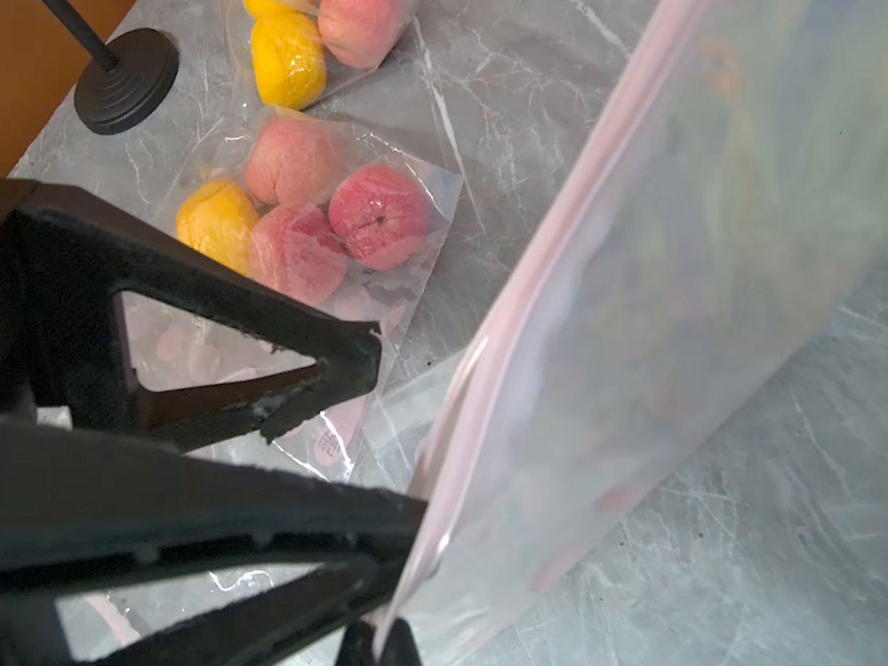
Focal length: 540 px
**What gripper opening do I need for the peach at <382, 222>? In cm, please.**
Probably around 5.5 centimeters.

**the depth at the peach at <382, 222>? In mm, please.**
I'd estimate 322 millimeters.

